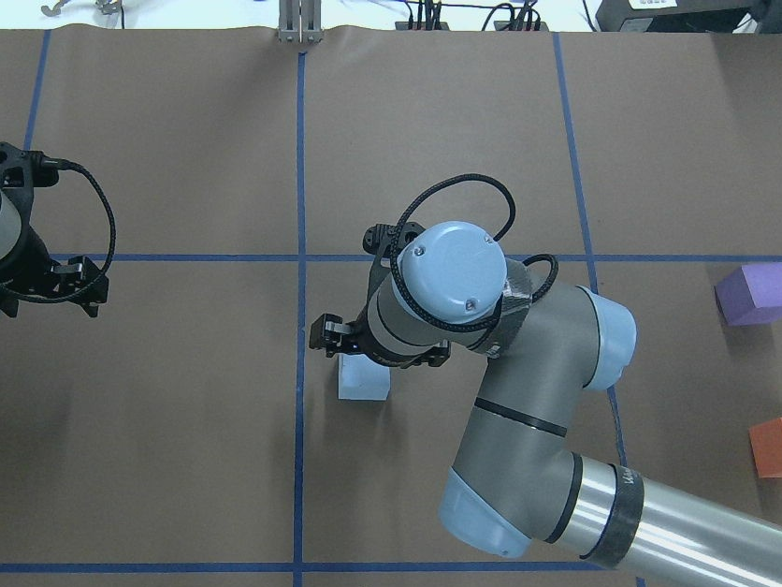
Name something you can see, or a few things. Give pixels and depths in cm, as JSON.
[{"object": "aluminium frame post", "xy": [299, 22], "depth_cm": 99.1}]
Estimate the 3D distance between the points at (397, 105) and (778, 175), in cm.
56.4
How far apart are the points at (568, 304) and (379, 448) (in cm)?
36.5
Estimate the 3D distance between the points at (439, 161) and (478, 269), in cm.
52.5
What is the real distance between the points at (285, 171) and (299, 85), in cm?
15.8
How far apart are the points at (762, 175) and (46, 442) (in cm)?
105.5
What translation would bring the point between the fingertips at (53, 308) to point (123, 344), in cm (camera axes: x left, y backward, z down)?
-4.7, -11.0, 4.2
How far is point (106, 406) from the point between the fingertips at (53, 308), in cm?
14.8
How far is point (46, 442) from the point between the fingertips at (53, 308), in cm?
17.6
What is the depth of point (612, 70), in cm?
102.3
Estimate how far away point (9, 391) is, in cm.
82.6
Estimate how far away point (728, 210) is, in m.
0.94
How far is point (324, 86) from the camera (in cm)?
100.5
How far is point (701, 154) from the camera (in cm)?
97.2
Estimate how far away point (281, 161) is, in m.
0.95
